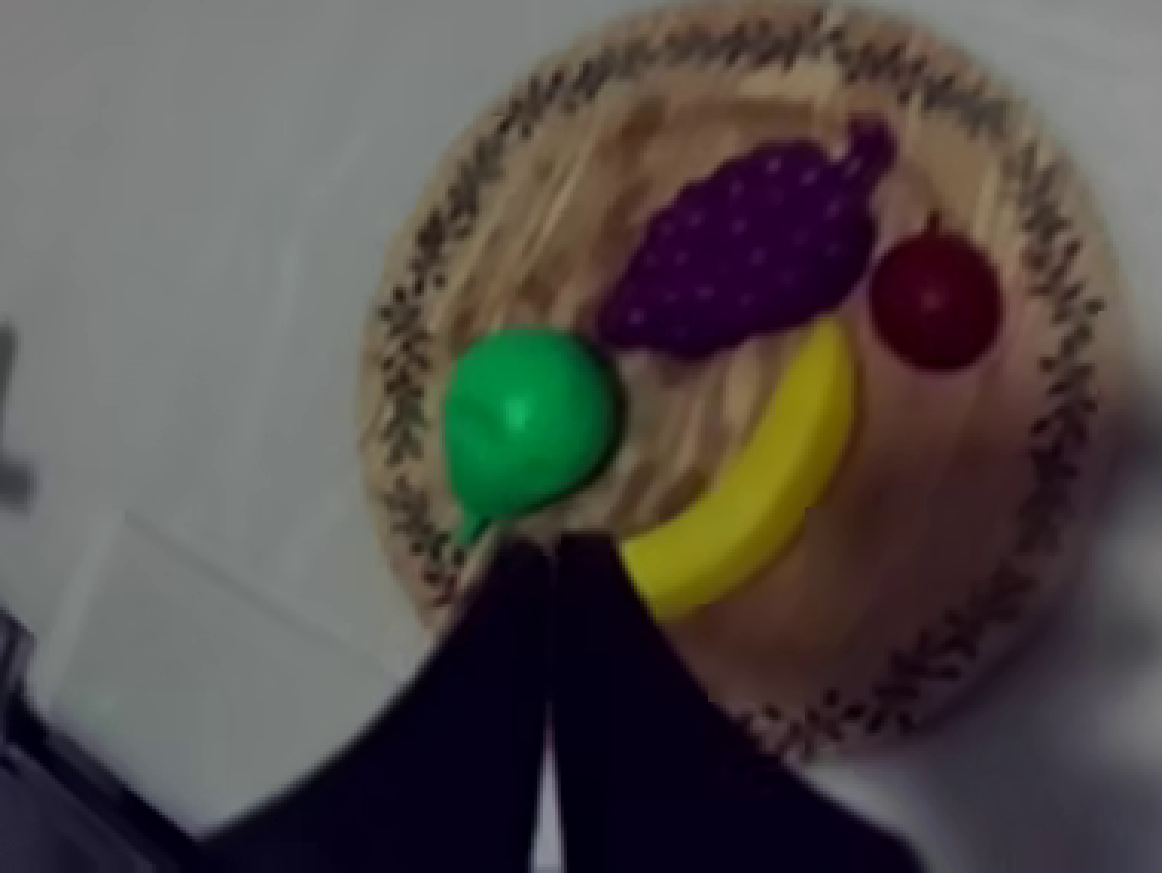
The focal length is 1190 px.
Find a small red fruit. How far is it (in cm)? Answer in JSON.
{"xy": [940, 297], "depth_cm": 38.9}
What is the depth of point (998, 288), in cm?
39.4
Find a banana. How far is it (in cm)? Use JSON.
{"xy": [748, 489], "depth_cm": 40.2}
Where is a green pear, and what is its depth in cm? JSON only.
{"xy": [529, 425], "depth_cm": 42.9}
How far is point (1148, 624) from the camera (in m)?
0.369
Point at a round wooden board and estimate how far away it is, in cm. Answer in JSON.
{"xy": [1001, 615], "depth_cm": 38.1}
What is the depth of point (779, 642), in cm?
41.5
